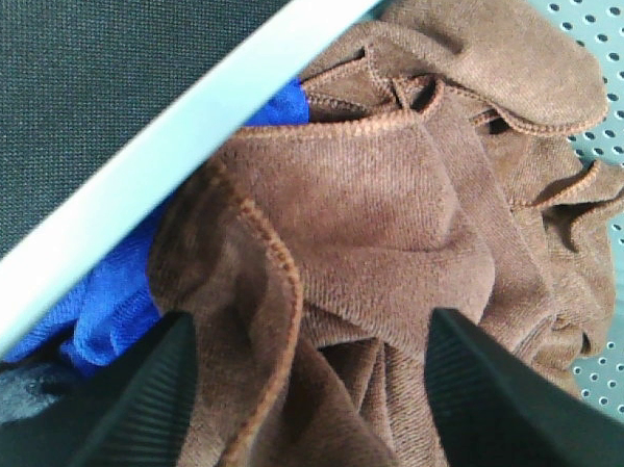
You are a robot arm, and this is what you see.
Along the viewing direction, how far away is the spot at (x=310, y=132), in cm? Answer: Around 16.4cm.
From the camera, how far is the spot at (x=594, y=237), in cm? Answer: Around 26.5cm.
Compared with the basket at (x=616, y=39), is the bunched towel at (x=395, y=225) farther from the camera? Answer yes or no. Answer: No.
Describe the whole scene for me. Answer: Crumpled brown cloths with stitched edges are piled in a pale container with small holes in its wall, with some bright blue fabric beside them. The container's light rim cuts diagonally across the upper left, with dark woven material beyond it. Two blurry dark gripper fingers show at the bottom.
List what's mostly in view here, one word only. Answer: Cloths
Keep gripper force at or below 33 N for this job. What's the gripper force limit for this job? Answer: 33 N
